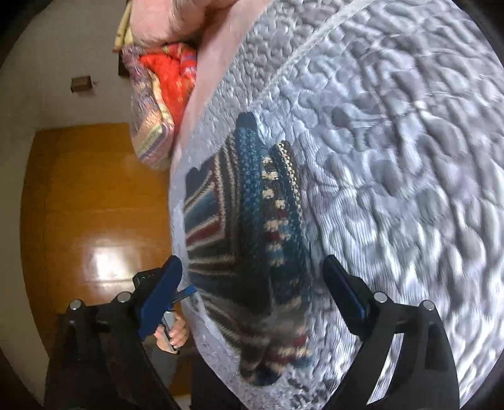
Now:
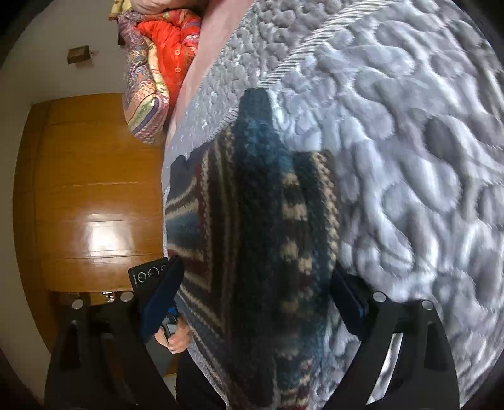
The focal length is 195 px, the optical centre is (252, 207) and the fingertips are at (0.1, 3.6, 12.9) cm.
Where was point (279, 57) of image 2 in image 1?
[259, 89]
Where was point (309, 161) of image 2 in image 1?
[275, 147]
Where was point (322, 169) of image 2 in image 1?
[282, 151]
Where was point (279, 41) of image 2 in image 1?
[258, 77]
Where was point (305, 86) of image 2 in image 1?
[274, 107]
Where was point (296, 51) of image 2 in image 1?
[269, 84]
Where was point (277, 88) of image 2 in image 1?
[259, 110]
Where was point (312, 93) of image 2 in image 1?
[278, 111]
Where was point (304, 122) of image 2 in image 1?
[275, 129]
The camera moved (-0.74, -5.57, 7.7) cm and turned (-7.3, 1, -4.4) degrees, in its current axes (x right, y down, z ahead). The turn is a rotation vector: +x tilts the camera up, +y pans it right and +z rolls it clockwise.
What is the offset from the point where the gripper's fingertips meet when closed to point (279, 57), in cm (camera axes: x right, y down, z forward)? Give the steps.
Same point in image 1: (259, 89)
Lens distortion: too large to triangulate
Estimated depth ≈ 14.2 cm
Right of the camera ≈ 2.5 cm
Down from the camera ≈ -14.1 cm
Offset = (right, down, depth) − fingertips = (2.5, -14.1, 14.2) − (0.1, 3.6, 12.9) = (2.4, -17.7, 1.3) cm
If I closed now, would that point be between the fingertips? no
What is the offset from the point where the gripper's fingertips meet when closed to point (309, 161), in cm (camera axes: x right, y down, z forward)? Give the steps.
Same point in image 1: (275, 147)
Lens distortion: small
Without the rotation = (275, 147) rotated by (7.3, -1, 4.4) degrees = (278, 121)
Parallax in y = 121 − 161 = -40 px
Pixels from centre = 121 − 207 = -86 px
Depth = (focal length × move down − pixels from centre × move ahead) / parallax = (195 × (-5.57) − (-86) × 7.7) / (-40) = (-1086.15 − (-662.2)) / (-40) = -423.95 / (-40) = 10.6 cm
Right of the camera ≈ 3.3 cm
Down from the camera ≈ -2.7 cm
Offset = (right, down, depth) − fingertips = (3.3, -2.7, 10.6) − (0.1, 3.6, 12.9) = (3.2, -6.3, -2.3) cm
If I closed now, would that point be between the fingertips? no
